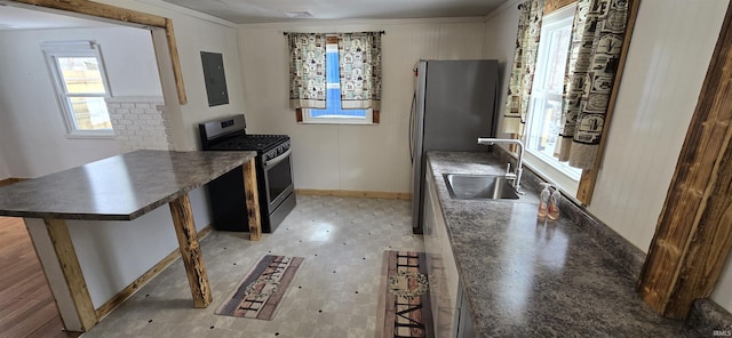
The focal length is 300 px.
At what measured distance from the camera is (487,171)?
7.55ft

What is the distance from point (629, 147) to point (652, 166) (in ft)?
0.42

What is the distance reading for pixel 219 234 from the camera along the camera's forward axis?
3.21 m

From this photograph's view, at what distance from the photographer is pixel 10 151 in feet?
14.6

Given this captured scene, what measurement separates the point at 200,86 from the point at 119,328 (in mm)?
2175

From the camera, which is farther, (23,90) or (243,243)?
(23,90)

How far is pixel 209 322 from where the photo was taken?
2031mm

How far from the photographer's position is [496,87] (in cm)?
264

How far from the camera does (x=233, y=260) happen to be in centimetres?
274

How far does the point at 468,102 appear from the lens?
2.70 meters

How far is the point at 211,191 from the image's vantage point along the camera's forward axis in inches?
125

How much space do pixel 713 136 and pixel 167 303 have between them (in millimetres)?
2972

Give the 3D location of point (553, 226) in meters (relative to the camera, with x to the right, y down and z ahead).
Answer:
(0.90, 0.28, 1.44)

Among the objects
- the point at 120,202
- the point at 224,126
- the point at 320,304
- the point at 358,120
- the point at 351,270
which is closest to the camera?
the point at 120,202

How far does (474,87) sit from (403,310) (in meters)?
1.95

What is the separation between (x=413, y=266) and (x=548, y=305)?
1.76 meters

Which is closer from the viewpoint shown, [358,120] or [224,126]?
[224,126]

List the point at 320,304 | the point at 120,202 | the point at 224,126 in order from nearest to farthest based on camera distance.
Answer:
the point at 120,202
the point at 320,304
the point at 224,126

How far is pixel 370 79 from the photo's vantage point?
3.67 meters

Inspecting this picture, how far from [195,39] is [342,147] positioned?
2021mm

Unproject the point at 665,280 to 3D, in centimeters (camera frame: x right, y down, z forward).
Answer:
(88, 33, 87)

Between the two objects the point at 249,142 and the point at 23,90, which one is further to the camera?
the point at 23,90

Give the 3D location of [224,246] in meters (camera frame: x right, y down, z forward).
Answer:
(-1.42, 0.78, 2.99)
